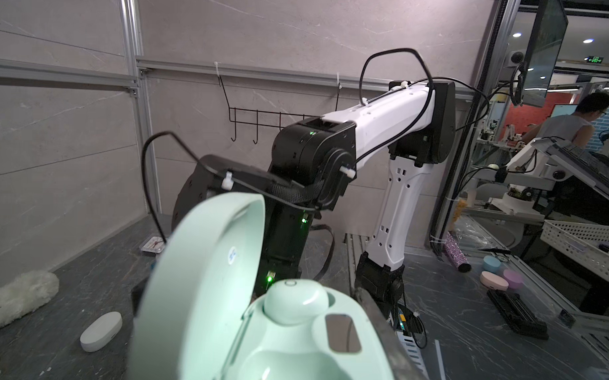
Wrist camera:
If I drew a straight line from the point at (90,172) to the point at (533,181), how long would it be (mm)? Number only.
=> 1245
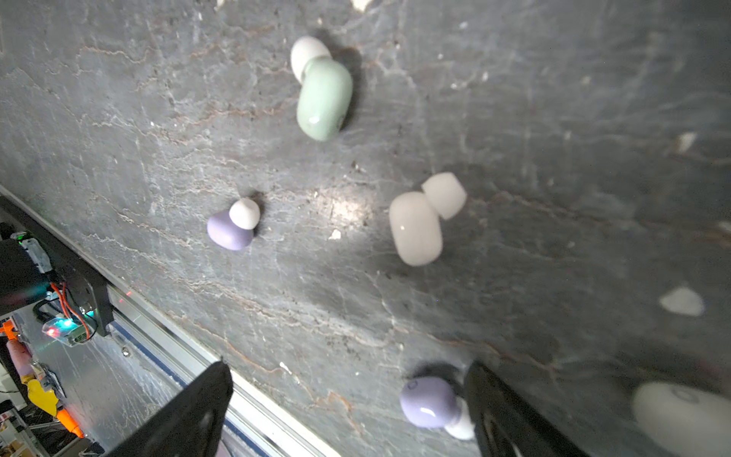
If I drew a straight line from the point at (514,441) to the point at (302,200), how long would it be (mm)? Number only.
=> 99
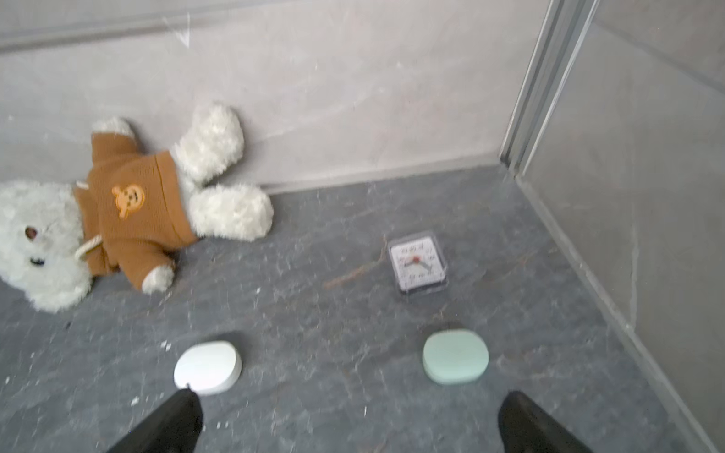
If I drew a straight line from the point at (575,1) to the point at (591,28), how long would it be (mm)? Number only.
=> 35
